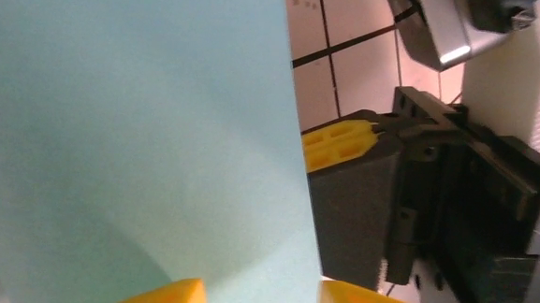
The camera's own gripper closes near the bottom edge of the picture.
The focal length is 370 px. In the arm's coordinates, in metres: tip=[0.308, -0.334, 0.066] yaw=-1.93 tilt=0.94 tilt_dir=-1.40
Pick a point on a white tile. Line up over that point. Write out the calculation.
White tile: pixel (303, 4)
Spot straight below the gripper: (139, 255)
Offset right in the image ≈ 0.095 m
Offset up in the image ≈ 0.112 m
Image right, in the arm's axes = (cos(yaw), sin(yaw)) = (cos(-1.93), sin(-1.93)) = (-0.352, -0.936)
Image up, in the arm's axes = (-sin(yaw), cos(yaw)) = (0.936, -0.352)
Move = offset right × image right + offset up × image up = 0.095 × (-0.352, -0.936) + 0.112 × (0.936, -0.352) = (0.071, -0.128) m
New position = tip + move = (0.308, -0.334) + (0.071, -0.128) = (0.379, -0.462) m
Distance to move = √(0.071² + (-0.128)²) = 0.146 m
Lined up before the move (within 0.02 m)? 0.146 ≥ 0.02, so no
